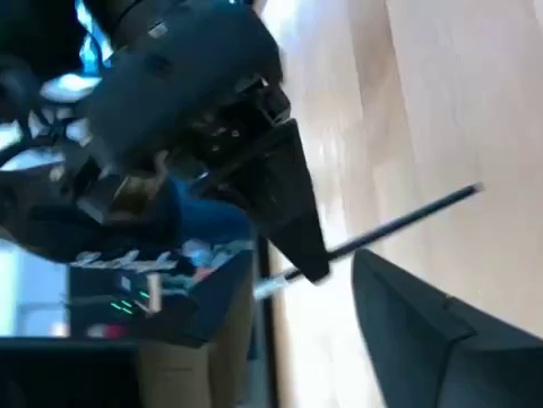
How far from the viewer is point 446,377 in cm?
6.0

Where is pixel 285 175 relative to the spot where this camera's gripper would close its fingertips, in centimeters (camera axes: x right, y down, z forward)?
(-0.3, -3.3, 5.6)

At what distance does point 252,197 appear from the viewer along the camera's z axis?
0.16 m

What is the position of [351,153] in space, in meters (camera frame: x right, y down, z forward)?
(0.071, -0.045, 0.331)

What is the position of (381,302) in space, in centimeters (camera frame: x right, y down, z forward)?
(2.5, 2.2, 8.4)

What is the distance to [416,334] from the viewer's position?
6.9cm

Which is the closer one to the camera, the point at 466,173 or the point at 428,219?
the point at 466,173

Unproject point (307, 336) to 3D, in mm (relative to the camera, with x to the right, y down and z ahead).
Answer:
(41, 151, 418)

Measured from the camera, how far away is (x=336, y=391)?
0.36 meters

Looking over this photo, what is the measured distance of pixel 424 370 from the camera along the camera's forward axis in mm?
66

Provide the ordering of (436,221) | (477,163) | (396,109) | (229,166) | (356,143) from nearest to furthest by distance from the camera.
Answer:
(229,166), (477,163), (436,221), (396,109), (356,143)

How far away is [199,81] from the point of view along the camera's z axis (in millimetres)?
104

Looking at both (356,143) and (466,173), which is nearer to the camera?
(466,173)

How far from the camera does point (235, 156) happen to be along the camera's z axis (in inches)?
6.10

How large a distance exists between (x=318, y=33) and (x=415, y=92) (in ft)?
0.56

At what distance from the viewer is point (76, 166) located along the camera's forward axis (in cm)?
15.7

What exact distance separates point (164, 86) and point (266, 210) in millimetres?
77

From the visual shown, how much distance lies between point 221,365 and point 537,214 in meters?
0.18

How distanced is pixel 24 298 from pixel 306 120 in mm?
2427

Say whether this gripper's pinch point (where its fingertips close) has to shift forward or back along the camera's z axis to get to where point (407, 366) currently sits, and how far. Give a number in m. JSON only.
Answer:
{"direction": "back", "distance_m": 0.037}

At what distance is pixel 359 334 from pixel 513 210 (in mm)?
179

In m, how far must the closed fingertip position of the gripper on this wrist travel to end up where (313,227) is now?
0.06

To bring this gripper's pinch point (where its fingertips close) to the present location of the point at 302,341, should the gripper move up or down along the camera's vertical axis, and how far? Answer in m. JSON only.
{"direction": "down", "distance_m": 0.141}

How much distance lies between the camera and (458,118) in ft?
0.73

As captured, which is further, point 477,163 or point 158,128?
point 477,163

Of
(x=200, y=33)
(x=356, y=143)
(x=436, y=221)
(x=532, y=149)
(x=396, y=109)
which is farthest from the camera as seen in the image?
(x=356, y=143)

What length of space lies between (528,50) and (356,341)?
0.25 metres
